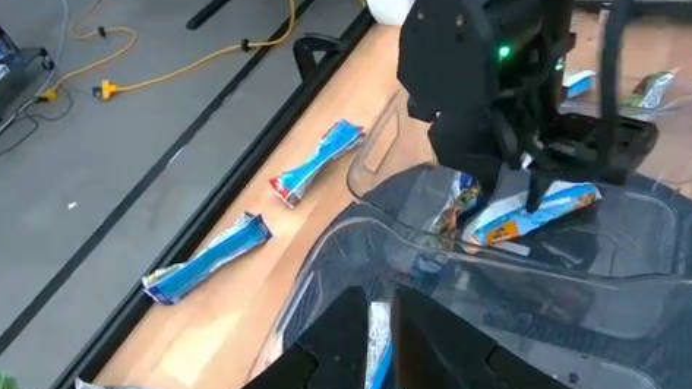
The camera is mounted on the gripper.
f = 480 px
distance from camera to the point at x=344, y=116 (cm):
61.5
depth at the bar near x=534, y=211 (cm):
42.3
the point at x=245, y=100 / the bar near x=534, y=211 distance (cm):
208.9
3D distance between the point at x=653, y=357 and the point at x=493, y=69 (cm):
24.9
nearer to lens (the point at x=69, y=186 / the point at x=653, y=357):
point at x=653, y=357
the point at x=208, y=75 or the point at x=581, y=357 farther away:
point at x=208, y=75
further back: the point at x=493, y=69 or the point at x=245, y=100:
point at x=245, y=100
